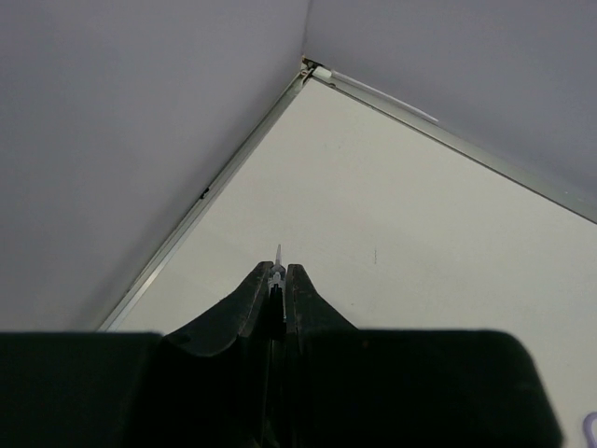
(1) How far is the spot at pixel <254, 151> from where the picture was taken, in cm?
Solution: 45.6 cm
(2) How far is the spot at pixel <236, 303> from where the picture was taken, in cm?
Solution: 9.9 cm
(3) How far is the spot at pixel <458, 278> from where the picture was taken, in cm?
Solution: 40.8 cm
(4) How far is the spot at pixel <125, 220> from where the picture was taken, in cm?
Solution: 35.2 cm
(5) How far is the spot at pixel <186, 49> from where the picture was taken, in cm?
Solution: 30.3 cm
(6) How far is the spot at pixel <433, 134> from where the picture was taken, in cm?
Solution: 49.4 cm
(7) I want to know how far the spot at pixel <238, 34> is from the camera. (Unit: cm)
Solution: 36.0 cm
